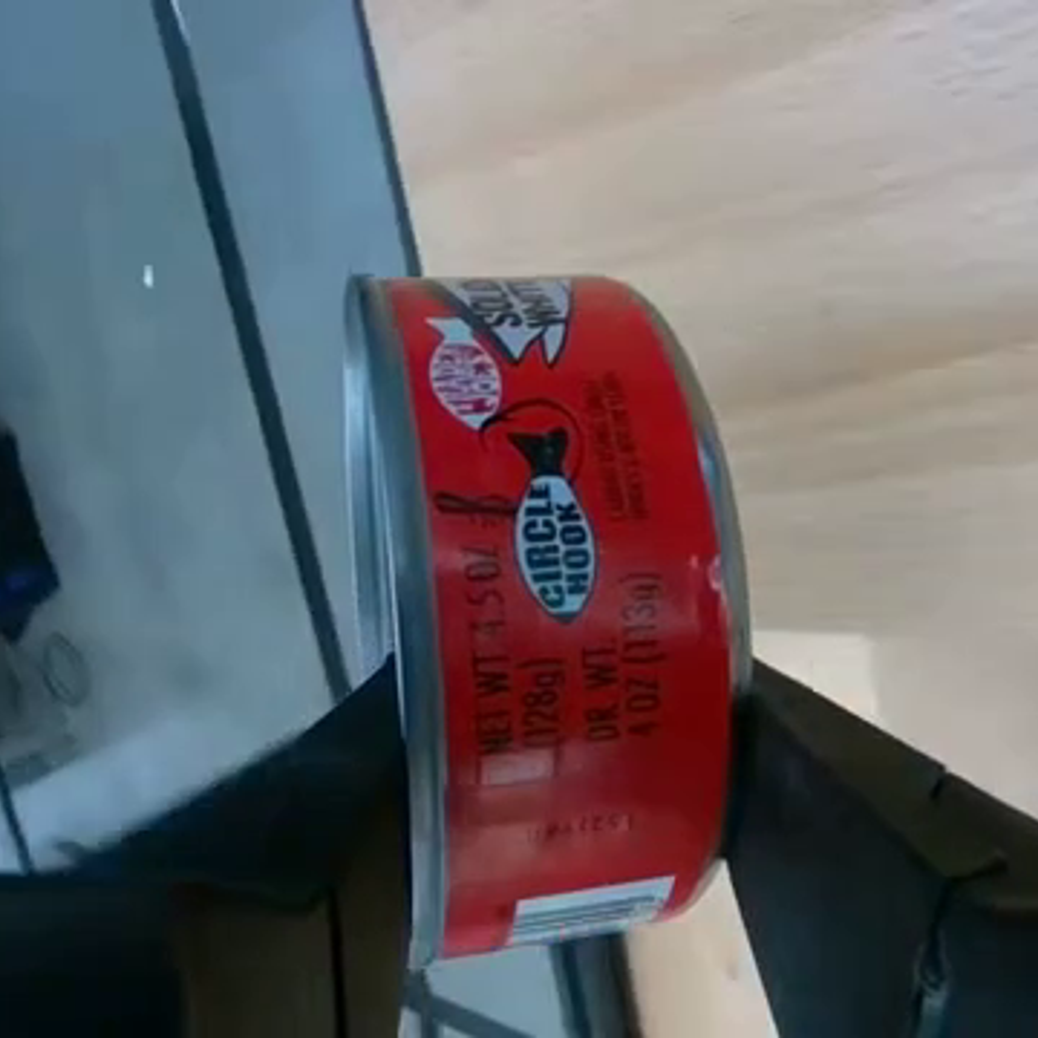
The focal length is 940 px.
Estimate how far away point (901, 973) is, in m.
0.065
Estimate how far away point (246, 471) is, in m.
1.586
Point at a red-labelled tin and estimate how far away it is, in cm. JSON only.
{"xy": [552, 575], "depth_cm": 8.6}
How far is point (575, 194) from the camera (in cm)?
21.5
